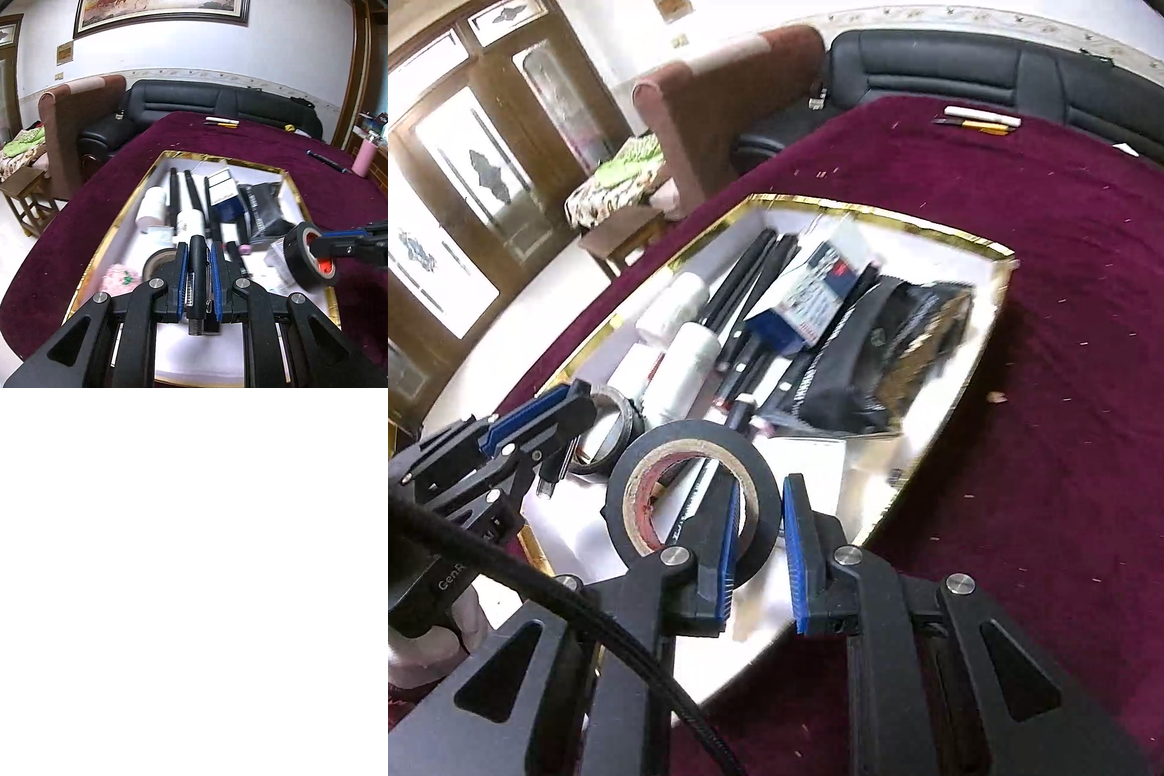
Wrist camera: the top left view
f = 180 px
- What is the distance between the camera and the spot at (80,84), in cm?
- 92.3cm.
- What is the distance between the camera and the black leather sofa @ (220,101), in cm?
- 135.4cm.
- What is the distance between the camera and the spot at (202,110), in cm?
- 139.5cm.
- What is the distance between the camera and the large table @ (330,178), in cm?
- 39.4cm.
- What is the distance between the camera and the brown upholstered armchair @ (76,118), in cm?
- 101.0cm.
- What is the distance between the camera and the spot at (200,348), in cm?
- 11.3cm.
